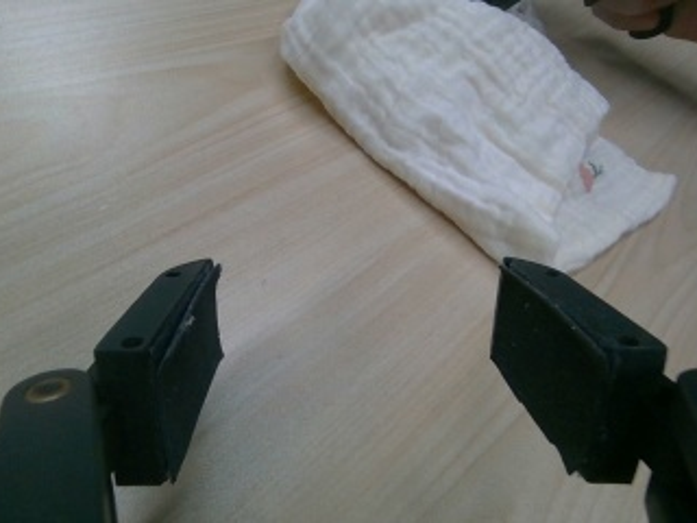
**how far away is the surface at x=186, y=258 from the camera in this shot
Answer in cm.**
about 14.0 centimeters

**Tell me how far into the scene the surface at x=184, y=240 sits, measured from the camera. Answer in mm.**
about 143 millimeters

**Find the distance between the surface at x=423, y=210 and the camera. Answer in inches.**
about 7.4 inches

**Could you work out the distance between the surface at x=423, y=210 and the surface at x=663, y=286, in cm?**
about 10.9 centimeters

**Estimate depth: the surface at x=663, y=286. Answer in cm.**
about 20.8 centimeters

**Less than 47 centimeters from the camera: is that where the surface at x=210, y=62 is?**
yes

